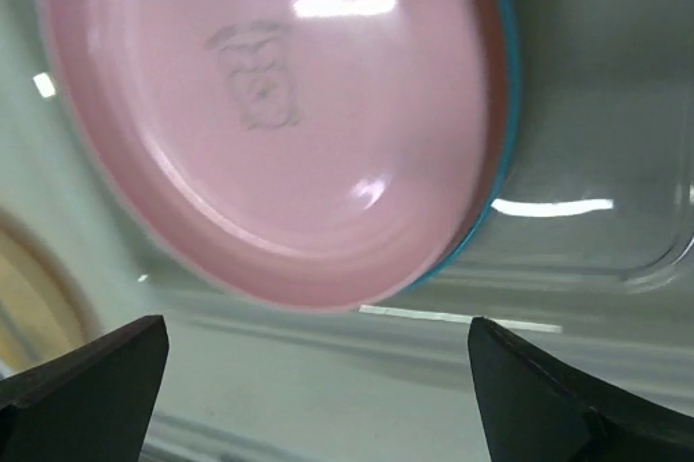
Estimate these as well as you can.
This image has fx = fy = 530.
> Would a 170 mm advance of the TCP along its approach vector fall short of the pink plate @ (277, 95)? Yes or no?
no
> aligned with the pink plate within 44 mm? Yes or no?
yes
